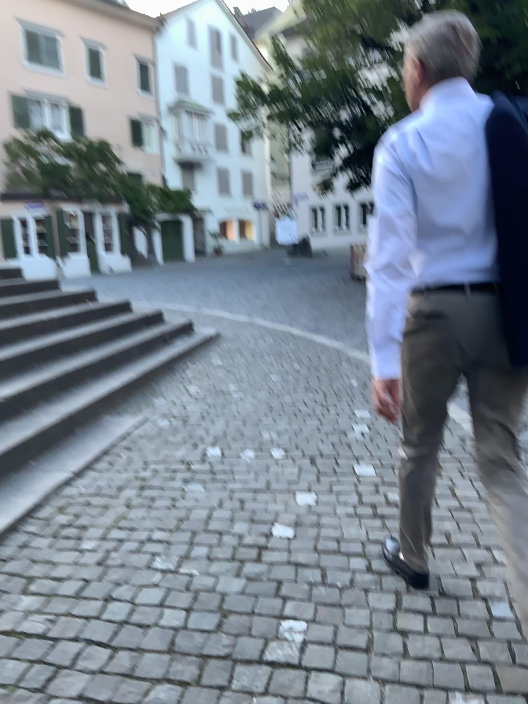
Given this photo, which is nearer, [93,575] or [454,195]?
[454,195]

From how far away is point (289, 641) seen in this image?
1.84m

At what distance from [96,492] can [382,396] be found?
193 centimetres

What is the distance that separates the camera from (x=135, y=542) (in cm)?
243

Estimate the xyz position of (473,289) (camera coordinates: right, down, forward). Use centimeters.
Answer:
(57, -15, 160)

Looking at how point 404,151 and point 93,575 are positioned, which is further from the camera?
point 93,575

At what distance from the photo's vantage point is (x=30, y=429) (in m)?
3.44

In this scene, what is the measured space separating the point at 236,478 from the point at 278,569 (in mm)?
877

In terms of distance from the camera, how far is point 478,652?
1781 mm

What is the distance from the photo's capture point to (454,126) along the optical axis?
156 centimetres

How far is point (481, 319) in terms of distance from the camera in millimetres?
1584

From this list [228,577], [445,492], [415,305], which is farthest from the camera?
[445,492]

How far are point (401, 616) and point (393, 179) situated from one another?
1.40 metres

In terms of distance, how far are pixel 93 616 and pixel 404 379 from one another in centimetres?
129

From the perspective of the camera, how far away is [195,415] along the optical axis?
13.5 feet

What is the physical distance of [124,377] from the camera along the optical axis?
4.69m

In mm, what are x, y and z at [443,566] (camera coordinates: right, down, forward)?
(680, 840, 2223)

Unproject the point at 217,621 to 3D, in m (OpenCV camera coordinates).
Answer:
(-0.15, 0.91, 1.93)

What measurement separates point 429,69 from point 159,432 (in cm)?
277

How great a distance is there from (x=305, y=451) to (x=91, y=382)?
190 cm

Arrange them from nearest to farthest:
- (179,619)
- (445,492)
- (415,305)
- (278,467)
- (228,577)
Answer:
(415,305) → (179,619) → (228,577) → (445,492) → (278,467)

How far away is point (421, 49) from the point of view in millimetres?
1639

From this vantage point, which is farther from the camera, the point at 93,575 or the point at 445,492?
the point at 445,492
